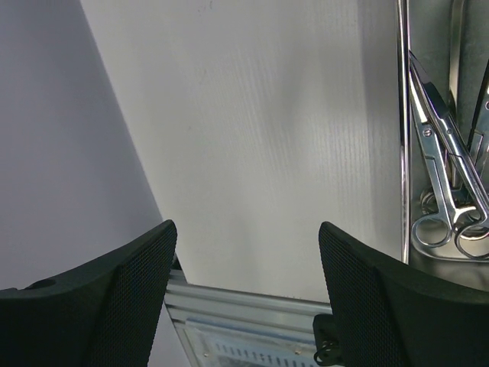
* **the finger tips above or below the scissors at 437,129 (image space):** below
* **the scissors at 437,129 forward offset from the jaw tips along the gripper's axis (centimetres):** 7.5
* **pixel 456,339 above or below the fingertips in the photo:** below
